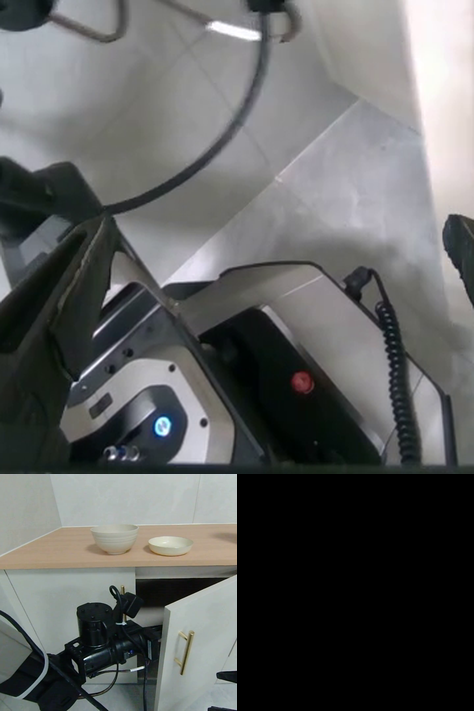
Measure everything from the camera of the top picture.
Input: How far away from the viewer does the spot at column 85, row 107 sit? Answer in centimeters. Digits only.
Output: 66.8
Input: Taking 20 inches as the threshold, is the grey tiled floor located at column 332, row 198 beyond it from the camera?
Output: yes
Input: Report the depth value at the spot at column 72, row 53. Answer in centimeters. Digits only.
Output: 60.9
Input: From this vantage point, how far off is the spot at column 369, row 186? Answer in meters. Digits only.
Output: 0.841
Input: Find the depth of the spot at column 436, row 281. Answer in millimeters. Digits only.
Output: 736
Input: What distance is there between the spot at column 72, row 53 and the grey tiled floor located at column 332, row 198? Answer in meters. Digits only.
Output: 0.534
